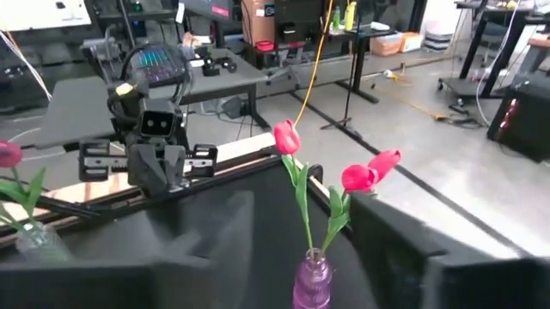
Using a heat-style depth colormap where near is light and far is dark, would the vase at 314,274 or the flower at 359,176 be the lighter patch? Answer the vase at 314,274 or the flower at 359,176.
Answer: The flower.
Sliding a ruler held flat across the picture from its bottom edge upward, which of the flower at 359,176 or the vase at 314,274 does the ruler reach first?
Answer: The vase.
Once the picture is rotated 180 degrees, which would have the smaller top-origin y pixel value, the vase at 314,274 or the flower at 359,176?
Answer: The vase.
